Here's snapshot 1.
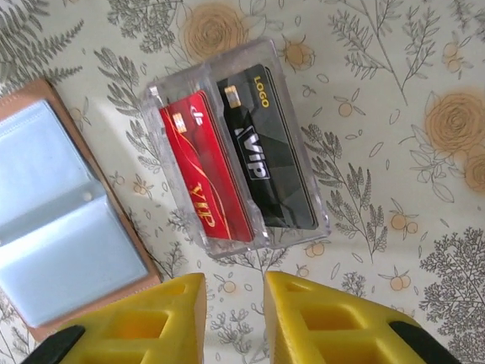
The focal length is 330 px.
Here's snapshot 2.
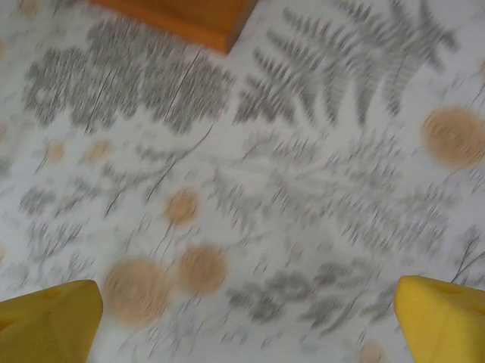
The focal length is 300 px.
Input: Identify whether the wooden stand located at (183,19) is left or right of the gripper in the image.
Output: Left.
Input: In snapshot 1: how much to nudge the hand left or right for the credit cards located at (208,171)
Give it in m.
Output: 0.013m to the left.
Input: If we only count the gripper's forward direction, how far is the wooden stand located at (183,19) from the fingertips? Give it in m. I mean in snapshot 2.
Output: 0.146m.
